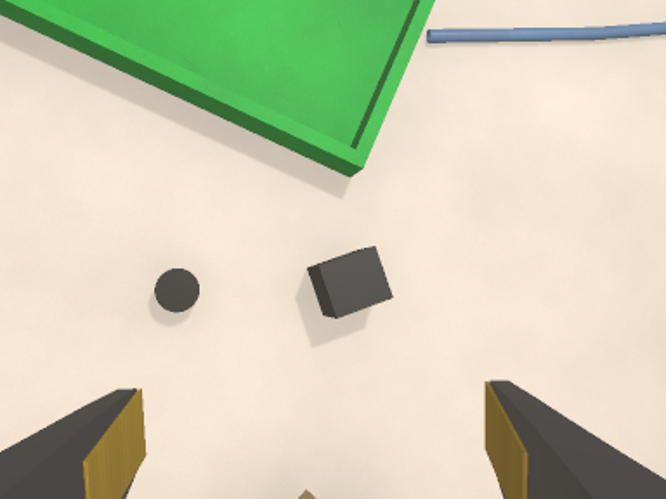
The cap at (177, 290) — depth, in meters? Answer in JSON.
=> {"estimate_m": 0.250}
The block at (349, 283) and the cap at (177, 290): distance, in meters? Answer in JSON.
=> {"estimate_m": 0.061}
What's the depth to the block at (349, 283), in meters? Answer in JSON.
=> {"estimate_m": 0.246}
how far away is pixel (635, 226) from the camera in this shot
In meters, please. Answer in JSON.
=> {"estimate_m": 0.300}
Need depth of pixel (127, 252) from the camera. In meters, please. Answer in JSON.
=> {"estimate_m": 0.260}
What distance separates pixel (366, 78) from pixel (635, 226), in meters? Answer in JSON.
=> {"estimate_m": 0.132}
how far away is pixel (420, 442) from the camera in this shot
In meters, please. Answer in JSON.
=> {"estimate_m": 0.277}
